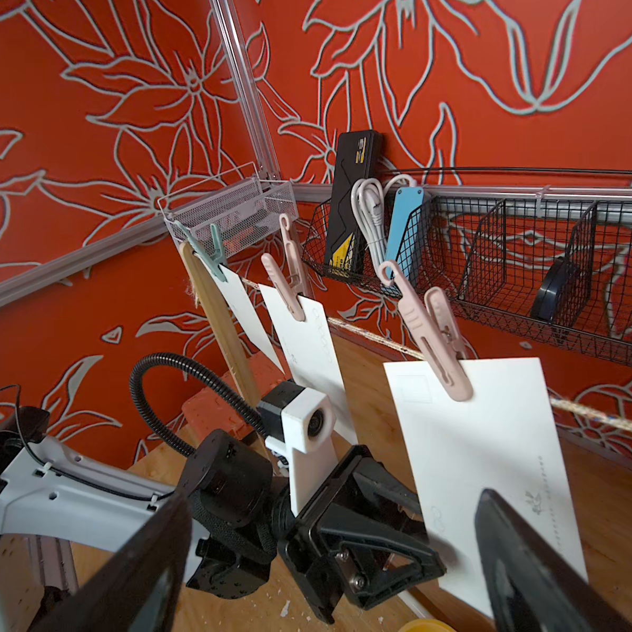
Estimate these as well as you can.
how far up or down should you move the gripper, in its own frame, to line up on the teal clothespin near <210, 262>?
Down: 3.9 cm.
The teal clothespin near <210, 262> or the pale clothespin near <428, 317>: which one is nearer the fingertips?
The pale clothespin.
